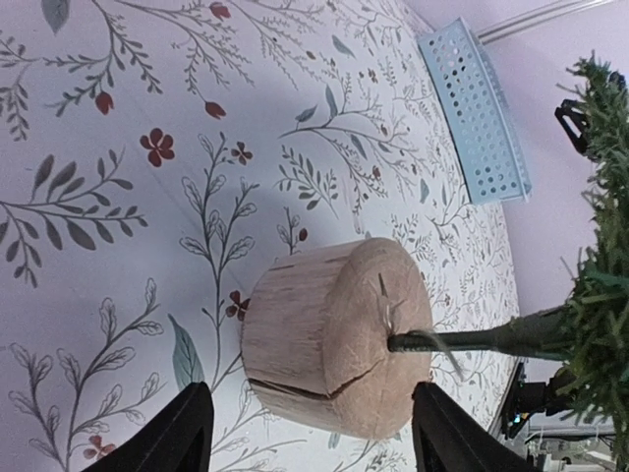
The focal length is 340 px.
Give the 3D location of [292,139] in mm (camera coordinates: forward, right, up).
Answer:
(195, -11, 55)

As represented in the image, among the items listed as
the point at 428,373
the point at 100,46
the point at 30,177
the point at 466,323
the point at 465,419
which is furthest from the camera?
the point at 466,323

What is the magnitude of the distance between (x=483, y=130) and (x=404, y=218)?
24.7 cm

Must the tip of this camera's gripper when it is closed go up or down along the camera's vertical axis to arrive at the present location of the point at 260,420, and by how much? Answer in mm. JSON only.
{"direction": "down", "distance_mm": 38}

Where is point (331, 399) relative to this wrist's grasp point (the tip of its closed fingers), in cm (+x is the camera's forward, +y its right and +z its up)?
(1.7, 0.7, -0.9)

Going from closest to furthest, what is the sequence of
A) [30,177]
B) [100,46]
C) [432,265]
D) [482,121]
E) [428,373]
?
1. [30,177]
2. [100,46]
3. [428,373]
4. [432,265]
5. [482,121]

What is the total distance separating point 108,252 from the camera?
0.109 meters

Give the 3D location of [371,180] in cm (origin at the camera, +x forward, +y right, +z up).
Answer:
(25.0, 4.5, 3.9)

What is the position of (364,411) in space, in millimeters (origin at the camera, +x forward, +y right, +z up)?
(121, 21, -73)

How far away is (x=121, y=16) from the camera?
0.121 m

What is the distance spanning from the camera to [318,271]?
13.2cm

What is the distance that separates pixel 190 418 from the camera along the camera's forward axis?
0.076m

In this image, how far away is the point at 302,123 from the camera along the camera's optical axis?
0.204 m

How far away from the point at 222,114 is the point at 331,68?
0.412 feet

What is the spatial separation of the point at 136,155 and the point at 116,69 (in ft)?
0.141

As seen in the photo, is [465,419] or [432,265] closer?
[465,419]

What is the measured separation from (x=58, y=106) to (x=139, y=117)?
0.119 ft

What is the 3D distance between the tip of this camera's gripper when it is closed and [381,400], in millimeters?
52

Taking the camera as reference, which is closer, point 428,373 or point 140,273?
point 140,273

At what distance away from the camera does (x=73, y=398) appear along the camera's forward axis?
0.284 ft

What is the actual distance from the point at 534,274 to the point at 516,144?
1.089 ft

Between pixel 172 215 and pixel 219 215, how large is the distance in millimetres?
24

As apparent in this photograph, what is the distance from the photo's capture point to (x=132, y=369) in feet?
0.347

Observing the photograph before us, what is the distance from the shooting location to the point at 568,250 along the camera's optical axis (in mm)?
610

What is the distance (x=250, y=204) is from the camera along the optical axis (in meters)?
0.163

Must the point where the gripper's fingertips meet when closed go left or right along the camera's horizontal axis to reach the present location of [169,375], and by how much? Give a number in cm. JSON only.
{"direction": "left", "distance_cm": 5.6}

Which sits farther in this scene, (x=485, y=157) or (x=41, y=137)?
(x=485, y=157)
